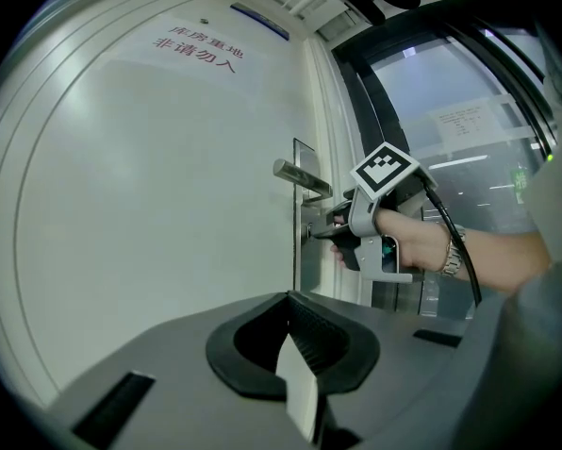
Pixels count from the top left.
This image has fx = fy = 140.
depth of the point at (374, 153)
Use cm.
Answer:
15 cm from the camera.
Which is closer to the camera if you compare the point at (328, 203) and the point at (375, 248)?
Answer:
The point at (375, 248) is closest.
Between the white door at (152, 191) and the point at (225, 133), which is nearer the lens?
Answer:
The nearer one is the white door at (152, 191).
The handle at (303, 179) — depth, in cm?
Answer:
Its depth is about 19 cm.
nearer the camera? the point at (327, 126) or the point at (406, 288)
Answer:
Closer: the point at (327, 126)
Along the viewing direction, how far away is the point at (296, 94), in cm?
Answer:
Roughly 31 cm from the viewpoint.
